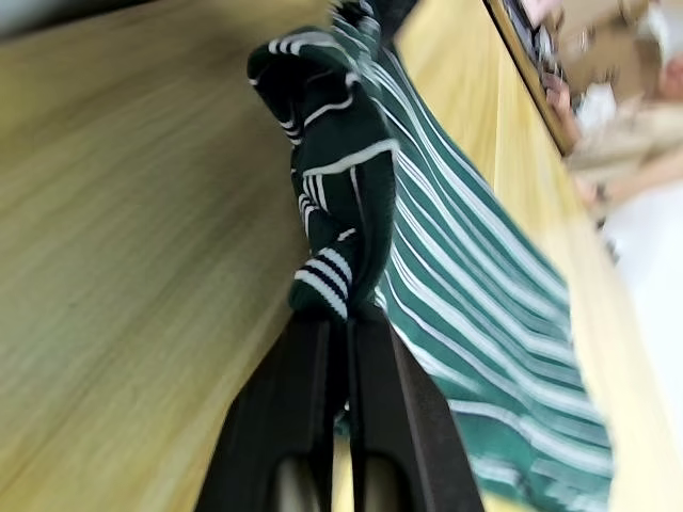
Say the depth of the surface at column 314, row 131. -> 10.3 centimeters
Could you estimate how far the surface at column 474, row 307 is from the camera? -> 20.0 centimeters
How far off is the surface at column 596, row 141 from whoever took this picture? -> 95.8 centimeters
